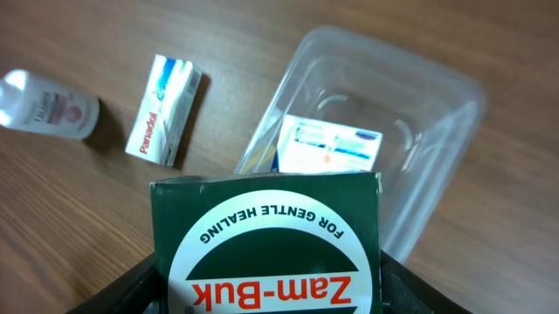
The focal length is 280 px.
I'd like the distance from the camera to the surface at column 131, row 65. around 36.8 centimeters
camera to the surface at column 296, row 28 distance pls around 32.1 centimeters
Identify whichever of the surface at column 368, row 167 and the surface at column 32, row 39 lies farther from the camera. the surface at column 32, row 39
